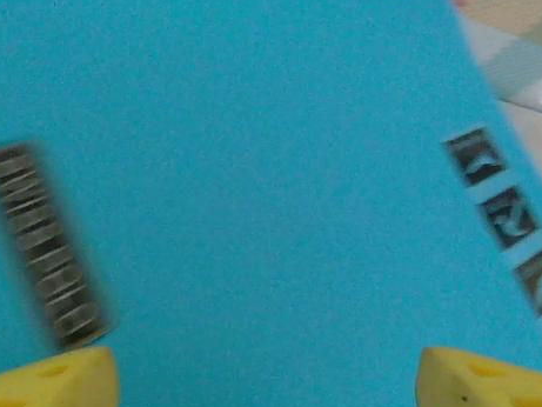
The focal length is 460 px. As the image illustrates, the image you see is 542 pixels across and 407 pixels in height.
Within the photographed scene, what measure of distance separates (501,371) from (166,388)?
0.260 ft

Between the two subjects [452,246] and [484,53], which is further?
[484,53]

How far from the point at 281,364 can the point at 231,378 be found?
15 millimetres

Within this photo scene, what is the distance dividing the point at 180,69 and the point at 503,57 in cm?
47.1

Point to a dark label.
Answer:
(41, 245)

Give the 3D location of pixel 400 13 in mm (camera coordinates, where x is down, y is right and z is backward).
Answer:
(-84, 57, -202)

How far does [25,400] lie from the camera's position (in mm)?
68

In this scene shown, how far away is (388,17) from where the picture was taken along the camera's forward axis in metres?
0.198

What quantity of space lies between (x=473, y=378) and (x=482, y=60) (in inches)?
20.21

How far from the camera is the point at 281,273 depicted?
14.1cm

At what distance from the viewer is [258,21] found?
0.169 metres

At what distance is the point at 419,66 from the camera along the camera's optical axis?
0.643 ft

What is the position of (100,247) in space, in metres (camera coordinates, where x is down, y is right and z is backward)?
(0.012, -0.046, -0.122)

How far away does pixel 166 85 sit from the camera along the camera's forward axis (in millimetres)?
146

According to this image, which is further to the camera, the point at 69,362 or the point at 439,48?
the point at 439,48

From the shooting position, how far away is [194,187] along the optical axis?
13.9cm

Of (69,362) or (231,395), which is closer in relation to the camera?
(69,362)

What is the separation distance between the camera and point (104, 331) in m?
0.116
